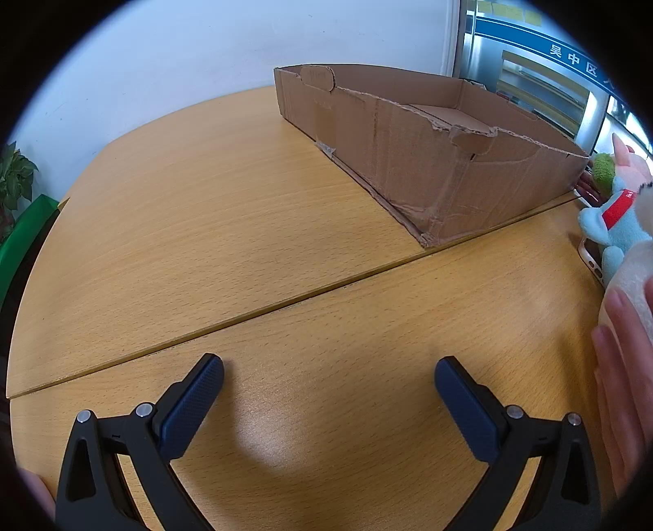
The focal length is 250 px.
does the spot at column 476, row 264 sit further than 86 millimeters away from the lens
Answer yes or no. Yes
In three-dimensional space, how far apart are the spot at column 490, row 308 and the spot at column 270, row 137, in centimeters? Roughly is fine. 31
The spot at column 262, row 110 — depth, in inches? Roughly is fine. 15
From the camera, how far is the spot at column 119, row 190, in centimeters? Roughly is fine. 24
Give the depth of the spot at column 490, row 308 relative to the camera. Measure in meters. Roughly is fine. 0.14
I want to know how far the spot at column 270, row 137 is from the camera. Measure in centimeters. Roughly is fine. 29
